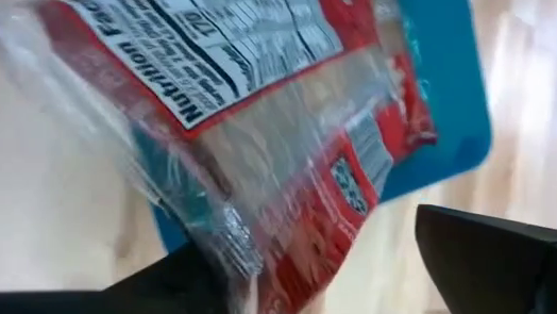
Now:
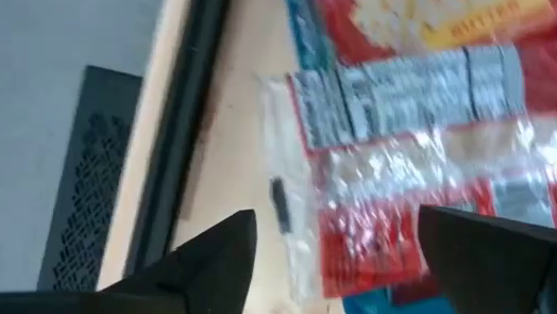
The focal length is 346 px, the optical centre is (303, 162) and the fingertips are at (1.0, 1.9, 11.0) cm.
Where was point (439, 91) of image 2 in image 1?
[278, 29]
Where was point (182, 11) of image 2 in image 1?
out of view
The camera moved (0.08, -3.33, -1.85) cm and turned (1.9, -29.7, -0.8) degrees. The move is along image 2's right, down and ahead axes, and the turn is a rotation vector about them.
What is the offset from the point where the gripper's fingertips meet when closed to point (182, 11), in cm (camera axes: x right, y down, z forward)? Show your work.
Match in image 1: out of view, so can't triangulate
Depth by eye ≈ 23.7 cm
Right of the camera ≈ -8.4 cm
Down from the camera ≈ -10.5 cm
From the fingertips = (right, down, depth) − fingertips = (-8.4, -10.5, 23.7) − (1.0, 1.9, 11.0) = (-9.4, -12.4, 12.7) cm
Between the fingers? no
